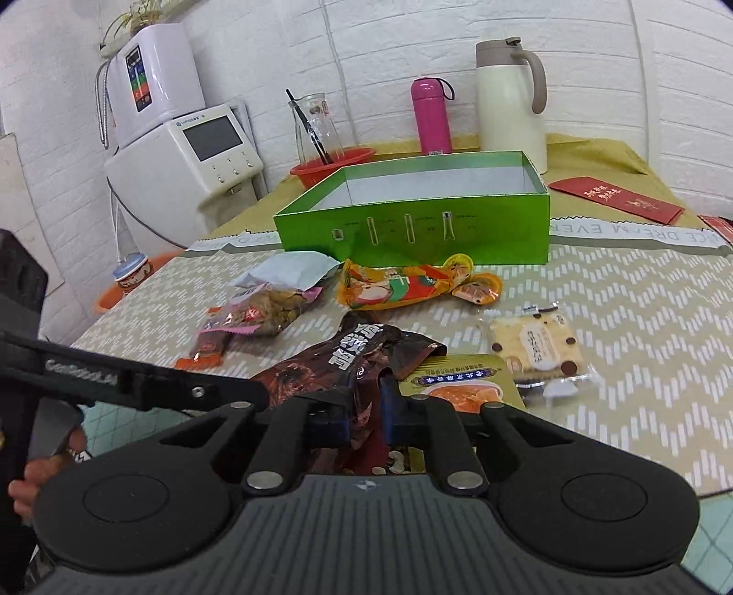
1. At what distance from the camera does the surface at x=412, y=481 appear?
about 5.6 cm
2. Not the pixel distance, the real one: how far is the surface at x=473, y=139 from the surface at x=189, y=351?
about 65.6 cm
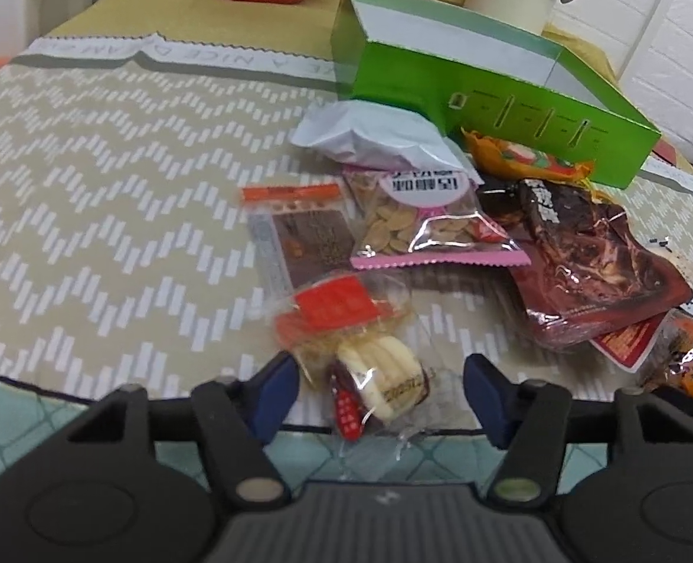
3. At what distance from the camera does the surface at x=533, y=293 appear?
about 18.9 cm
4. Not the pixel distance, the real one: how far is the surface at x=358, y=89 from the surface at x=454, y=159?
about 8.6 cm
